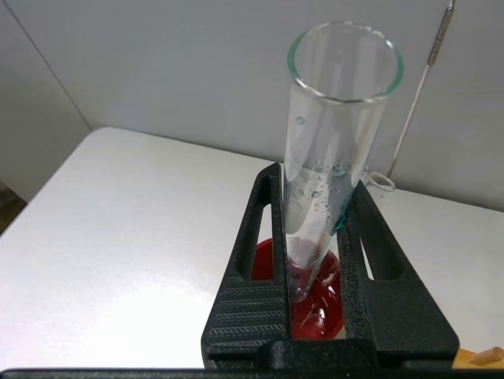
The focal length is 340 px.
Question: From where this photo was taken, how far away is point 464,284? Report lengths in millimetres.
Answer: The depth is 312 mm.

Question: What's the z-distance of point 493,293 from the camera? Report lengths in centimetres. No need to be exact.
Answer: That's 30 cm.

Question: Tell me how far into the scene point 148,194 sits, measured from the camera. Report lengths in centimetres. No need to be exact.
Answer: That's 41 cm.

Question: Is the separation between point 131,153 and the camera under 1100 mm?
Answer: Yes

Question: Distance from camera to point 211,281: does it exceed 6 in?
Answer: Yes

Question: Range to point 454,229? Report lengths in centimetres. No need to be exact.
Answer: 35 cm from the camera.

